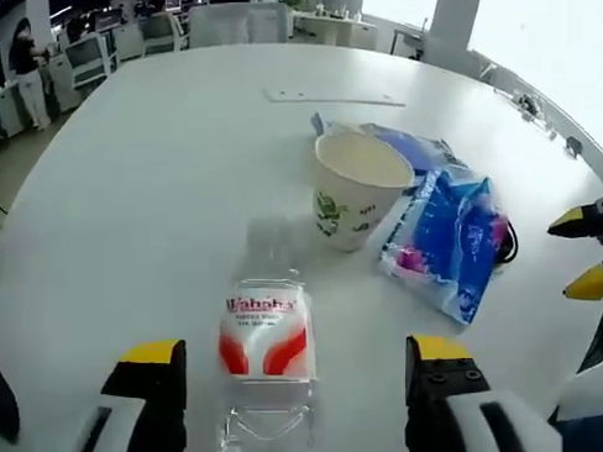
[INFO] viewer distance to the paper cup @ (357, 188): 16.3 cm
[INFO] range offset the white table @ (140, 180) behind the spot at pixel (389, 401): 11.3 cm
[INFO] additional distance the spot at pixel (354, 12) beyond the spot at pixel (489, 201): 242.2 cm
